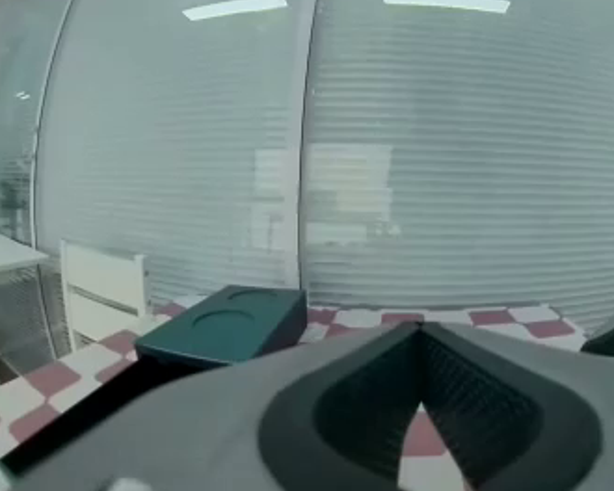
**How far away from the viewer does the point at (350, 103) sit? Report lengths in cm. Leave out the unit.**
53.0

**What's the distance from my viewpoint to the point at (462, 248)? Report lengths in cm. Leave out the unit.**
51.1

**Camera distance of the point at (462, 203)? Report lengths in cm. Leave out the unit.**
49.3

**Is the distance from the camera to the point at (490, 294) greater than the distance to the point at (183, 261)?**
Nope

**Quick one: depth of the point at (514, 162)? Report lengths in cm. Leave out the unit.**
43.9

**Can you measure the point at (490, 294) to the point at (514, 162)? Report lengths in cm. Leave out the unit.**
28.9

